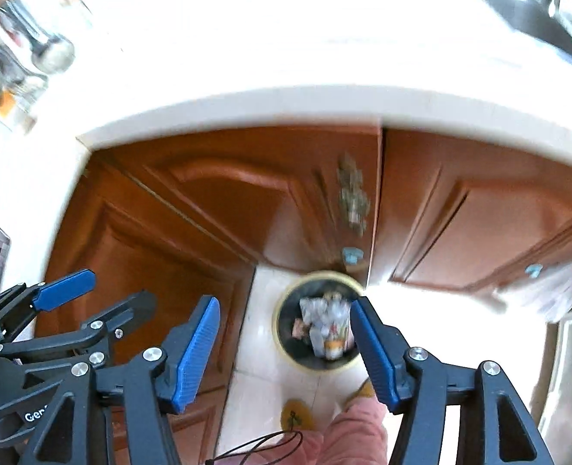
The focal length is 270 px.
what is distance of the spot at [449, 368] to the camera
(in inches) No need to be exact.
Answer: 3 in
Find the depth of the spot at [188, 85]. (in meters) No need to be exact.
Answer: 0.20 m
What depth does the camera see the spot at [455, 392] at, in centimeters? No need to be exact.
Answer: 6 cm
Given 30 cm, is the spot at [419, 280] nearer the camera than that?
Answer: no
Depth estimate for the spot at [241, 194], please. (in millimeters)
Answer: 382 mm
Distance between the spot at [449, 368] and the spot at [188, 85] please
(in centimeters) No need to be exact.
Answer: 26 cm
